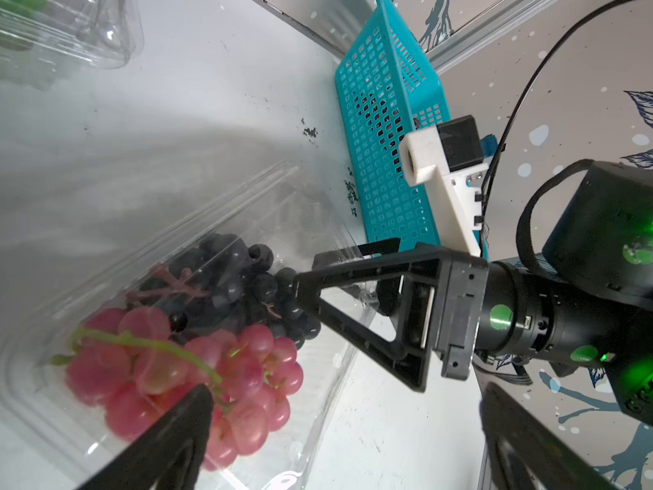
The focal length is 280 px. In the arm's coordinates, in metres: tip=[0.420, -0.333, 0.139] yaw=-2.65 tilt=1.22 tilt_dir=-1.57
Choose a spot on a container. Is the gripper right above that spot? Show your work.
Container: pixel (276, 211)
Spot straight below the gripper: (181, 399)
Error right in the image ≈ 0.045 m
Error up in the image ≈ 0.144 m
Image right, in the arm's axes = (cos(yaw), sin(yaw)) = (cos(-2.65), sin(-2.65)) = (-0.882, -0.472)
Image up, in the arm's axes = (-sin(yaw), cos(yaw)) = (0.472, -0.882)
Move = error right × image right + error up × image up = 0.045 × (-0.882, -0.472) + 0.144 × (0.472, -0.882) = (0.028, -0.148) m
Goal = tip + move = (0.420, -0.333) + (0.028, -0.148) = (0.448, -0.481) m
Distance to move = √(0.028² + (-0.148)²) = 0.151 m
Lined up (within 0.02 m)? 0.151 ≥ 0.02, so no
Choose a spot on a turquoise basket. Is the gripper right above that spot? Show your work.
Turquoise basket: pixel (391, 90)
Spot straight below the gripper: (181, 399)
Error right in the image ≈ 0.114 m
Error up in the image ≈ 0.302 m
Image right, in the arm's axes = (cos(yaw), sin(yaw)) = (cos(-2.65), sin(-2.65)) = (-0.882, -0.472)
Image up, in the arm's axes = (-sin(yaw), cos(yaw)) = (0.472, -0.882)
Move = error right × image right + error up × image up = 0.114 × (-0.882, -0.472) + 0.302 × (0.472, -0.882) = (0.042, -0.320) m
Goal = tip + move = (0.420, -0.333) + (0.042, -0.320) = (0.462, -0.653) m
Distance to move = √(0.042² + (-0.320)²) = 0.323 m
Lined up (within 0.02 m)? 0.323 ≥ 0.02, so no
